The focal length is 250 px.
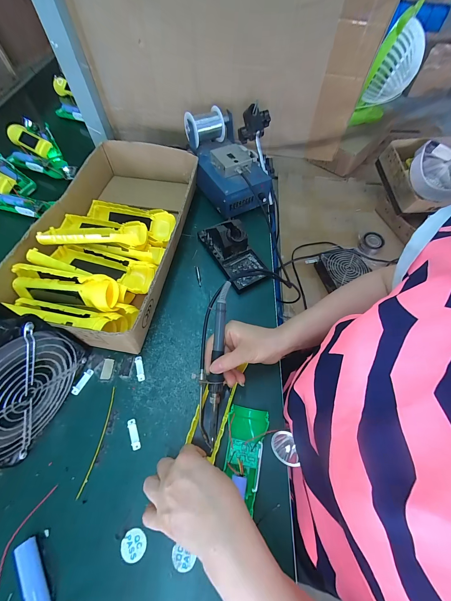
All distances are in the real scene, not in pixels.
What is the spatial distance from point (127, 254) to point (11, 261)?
0.537 feet

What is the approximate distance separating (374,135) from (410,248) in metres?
1.096

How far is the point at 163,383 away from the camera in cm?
37.3

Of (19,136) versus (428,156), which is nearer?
(19,136)

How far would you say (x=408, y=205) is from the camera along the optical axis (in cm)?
70.2

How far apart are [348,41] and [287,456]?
29.77 inches

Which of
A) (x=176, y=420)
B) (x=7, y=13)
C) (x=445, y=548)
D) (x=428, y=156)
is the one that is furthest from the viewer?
(x=7, y=13)

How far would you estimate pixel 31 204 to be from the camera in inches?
21.14

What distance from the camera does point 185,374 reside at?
380 mm

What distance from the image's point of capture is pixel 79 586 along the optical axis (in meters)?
0.273

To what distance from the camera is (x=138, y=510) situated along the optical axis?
30.1 cm

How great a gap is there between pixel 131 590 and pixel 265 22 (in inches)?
28.02

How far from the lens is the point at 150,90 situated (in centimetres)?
55.8

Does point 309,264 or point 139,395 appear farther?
point 309,264

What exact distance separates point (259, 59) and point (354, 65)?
240mm

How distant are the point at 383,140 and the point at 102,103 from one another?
1.182 meters

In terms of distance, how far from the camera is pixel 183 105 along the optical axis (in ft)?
1.921

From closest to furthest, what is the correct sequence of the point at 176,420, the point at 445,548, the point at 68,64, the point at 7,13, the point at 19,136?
1. the point at 445,548
2. the point at 176,420
3. the point at 68,64
4. the point at 19,136
5. the point at 7,13

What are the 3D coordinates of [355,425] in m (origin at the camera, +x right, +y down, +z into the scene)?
(0.104, 0.100, 0.199)

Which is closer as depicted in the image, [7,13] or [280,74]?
[280,74]

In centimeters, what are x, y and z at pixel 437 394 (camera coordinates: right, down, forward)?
(14.8, 6.5, 17.1)

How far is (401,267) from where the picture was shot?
0.327 metres

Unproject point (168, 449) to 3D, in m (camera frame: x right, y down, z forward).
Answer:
(-0.074, 0.196, 0.334)
